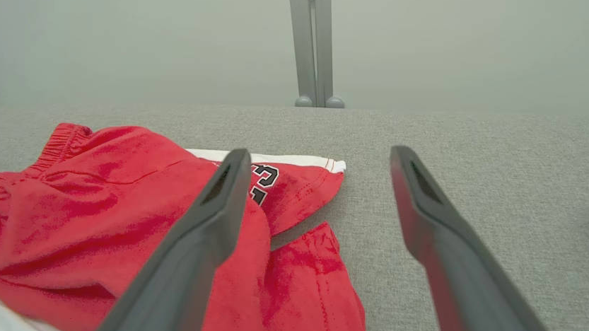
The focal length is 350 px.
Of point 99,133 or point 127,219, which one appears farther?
point 99,133

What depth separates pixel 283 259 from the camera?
22.5 centimetres

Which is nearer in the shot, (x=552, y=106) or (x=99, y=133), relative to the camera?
(x=99, y=133)

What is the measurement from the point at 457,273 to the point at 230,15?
2.297 feet

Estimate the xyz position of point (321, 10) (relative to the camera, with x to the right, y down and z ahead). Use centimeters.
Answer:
(5.0, -29.1, 63.0)

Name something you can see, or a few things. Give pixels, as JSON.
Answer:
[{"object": "shorts", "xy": [89, 217]}]

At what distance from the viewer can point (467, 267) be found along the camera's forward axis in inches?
2.77

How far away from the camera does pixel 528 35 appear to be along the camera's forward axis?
0.57 meters

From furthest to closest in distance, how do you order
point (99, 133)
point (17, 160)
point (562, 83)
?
1. point (562, 83)
2. point (17, 160)
3. point (99, 133)

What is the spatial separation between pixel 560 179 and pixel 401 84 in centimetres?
43.0

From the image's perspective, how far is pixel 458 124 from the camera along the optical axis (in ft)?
1.24

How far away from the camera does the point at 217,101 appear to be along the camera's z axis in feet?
2.64

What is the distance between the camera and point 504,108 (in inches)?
25.99

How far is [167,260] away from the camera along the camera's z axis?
0.240 feet

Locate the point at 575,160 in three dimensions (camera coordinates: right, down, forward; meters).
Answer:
(0.259, -0.004, 0.310)

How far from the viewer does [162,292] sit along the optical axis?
67 millimetres

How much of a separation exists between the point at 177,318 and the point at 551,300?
0.754 feet

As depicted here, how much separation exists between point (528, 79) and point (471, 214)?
0.50 meters
